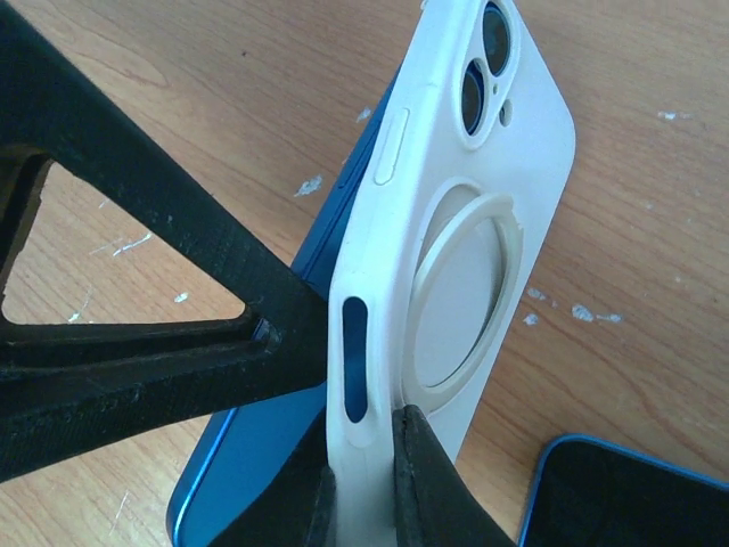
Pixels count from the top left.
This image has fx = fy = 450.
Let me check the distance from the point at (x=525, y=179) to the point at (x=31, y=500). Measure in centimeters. The estimated distance from the point at (x=31, y=500) to the point at (x=525, y=179) is 22.2 centimeters.
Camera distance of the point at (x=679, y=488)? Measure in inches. In camera coordinates, the point at (x=679, y=488) has a depth of 5.0 inches.
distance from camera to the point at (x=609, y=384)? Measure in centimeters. The depth of the point at (x=609, y=384) is 14.2 centimeters.
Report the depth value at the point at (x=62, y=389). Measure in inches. Seen from the camera, the point at (x=62, y=389) lies at a depth of 2.5 inches.
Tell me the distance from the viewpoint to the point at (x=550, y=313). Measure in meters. Measured from the camera, the point at (x=550, y=313) is 0.151 meters away.
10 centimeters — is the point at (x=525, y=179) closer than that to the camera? No.
